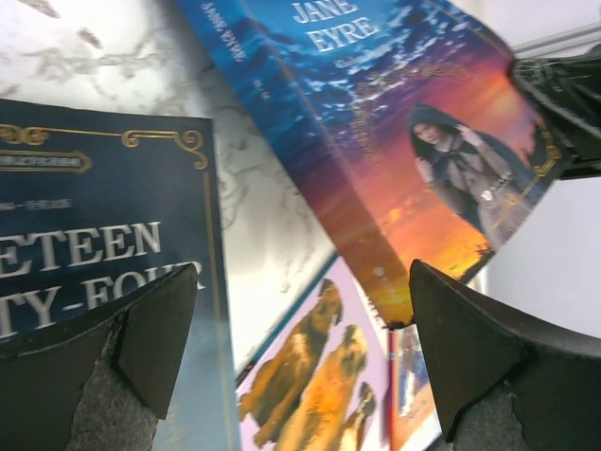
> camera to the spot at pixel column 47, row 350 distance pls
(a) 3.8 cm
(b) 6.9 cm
b
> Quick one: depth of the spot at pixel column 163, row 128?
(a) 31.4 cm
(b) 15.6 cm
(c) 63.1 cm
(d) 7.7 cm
b
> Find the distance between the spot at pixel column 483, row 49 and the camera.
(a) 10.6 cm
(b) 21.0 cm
b
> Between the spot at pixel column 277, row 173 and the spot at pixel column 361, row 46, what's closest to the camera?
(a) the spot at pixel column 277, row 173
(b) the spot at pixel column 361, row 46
b
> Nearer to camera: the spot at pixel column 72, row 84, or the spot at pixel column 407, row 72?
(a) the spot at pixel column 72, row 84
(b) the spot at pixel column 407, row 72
a
